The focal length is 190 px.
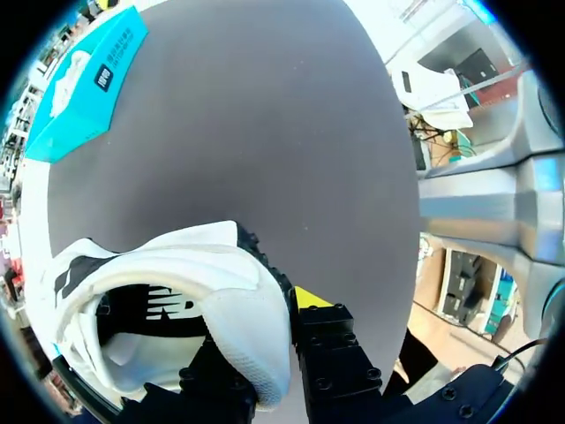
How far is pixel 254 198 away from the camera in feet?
0.906

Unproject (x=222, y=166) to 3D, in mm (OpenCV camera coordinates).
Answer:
(-88, -76, 268)

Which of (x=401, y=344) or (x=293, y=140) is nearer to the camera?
(x=293, y=140)

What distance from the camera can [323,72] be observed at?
286 mm

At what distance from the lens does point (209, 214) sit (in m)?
0.267

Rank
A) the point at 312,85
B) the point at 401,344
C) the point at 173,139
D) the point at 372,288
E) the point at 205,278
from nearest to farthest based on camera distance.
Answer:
the point at 205,278 → the point at 173,139 → the point at 312,85 → the point at 372,288 → the point at 401,344

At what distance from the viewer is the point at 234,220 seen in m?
0.273

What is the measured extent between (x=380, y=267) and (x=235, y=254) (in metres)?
0.314

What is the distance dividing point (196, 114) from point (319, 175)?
23.2 cm

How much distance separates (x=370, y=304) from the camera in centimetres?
31.1

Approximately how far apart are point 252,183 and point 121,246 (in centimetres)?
26.8

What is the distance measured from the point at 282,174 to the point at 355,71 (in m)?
0.301

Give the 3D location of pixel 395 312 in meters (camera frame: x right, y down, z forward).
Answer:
(0.257, 0.216, 0.323)

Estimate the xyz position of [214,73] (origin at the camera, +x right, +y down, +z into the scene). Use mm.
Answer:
(-125, -267, 258)

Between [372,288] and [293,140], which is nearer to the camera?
[293,140]

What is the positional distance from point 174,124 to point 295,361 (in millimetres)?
474

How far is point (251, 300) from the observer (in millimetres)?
73

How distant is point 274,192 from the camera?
280 mm

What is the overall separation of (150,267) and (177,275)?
1.6 cm

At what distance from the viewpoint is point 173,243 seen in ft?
0.342

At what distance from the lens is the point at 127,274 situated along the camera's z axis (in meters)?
0.065

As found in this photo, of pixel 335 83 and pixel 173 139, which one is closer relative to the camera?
pixel 173 139

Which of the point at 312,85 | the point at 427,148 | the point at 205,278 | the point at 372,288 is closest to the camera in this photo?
the point at 205,278
